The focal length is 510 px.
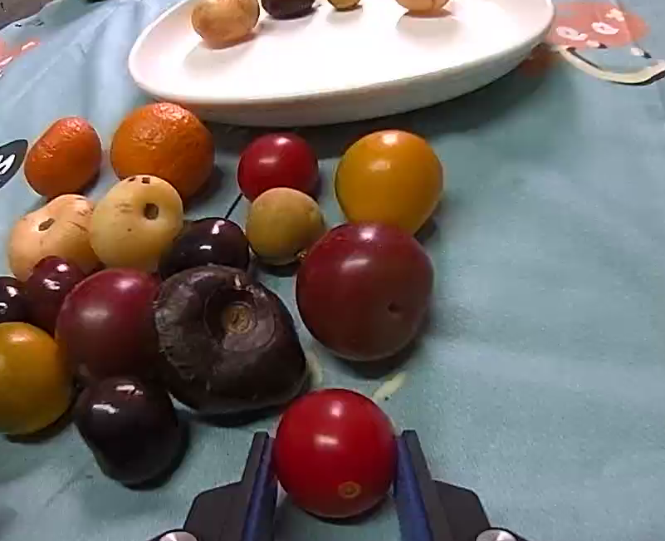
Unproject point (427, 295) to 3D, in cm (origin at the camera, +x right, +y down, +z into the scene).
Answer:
(2.6, 0.7, 14.1)

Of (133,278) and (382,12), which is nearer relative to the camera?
(133,278)

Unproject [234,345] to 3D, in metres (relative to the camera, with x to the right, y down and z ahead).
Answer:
(-0.027, 0.020, 0.136)

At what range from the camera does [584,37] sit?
0.275 meters

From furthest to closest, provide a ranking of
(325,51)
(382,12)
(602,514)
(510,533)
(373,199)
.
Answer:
1. (382,12)
2. (325,51)
3. (373,199)
4. (602,514)
5. (510,533)

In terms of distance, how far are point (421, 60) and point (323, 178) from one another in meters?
0.106

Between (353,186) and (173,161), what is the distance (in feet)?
0.261

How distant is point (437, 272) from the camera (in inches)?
6.72

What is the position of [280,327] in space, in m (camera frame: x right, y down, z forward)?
(-0.015, 0.016, 0.143)

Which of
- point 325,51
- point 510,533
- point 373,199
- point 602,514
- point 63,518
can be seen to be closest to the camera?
point 510,533

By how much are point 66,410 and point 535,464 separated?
148 millimetres

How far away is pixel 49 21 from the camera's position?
0.543 meters

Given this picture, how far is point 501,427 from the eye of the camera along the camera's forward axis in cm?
12.8

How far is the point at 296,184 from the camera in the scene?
192 mm

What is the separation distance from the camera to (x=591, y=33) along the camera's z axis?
27.9 cm

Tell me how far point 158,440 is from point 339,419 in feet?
0.173

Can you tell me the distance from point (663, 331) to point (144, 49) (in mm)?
315

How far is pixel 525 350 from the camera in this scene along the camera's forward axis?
144 millimetres

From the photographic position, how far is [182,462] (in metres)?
0.135

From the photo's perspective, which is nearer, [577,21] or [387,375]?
[387,375]

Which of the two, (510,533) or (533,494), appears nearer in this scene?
(510,533)

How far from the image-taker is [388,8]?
323 millimetres

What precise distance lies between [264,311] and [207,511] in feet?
0.220
